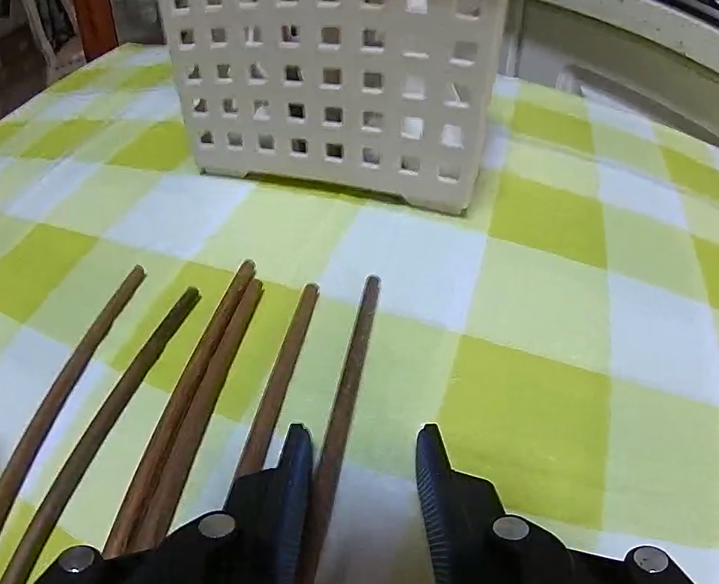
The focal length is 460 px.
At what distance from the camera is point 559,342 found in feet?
0.52

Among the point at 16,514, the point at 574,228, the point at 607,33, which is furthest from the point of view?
the point at 607,33

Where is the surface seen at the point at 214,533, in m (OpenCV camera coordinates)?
(-0.026, 0.043, 0.073)

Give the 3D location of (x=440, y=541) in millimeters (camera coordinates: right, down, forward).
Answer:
(16, 48, 80)

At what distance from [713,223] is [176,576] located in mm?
303

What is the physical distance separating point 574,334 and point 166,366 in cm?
14.7

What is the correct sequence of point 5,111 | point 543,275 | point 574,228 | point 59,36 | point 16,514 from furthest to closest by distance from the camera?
point 5,111 > point 59,36 > point 574,228 > point 543,275 > point 16,514

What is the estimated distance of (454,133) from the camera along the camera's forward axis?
176 mm

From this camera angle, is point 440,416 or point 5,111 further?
point 5,111

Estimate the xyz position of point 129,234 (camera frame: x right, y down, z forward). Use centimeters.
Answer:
(-10.9, -2.9, 20.0)

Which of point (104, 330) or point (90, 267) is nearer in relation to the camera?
point (104, 330)

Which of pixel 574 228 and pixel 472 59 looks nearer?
pixel 472 59

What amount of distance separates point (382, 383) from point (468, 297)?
0.05 m

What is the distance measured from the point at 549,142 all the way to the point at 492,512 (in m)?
0.25

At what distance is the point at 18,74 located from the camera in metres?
3.22

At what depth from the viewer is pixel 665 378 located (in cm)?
14.5

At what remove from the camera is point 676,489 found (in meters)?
0.12

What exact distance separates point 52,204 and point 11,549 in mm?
194

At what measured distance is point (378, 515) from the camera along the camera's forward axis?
0.380 feet

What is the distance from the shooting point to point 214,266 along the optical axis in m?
0.18

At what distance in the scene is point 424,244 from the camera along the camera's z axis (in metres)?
0.19

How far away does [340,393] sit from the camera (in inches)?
5.58

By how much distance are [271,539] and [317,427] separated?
6.0cm
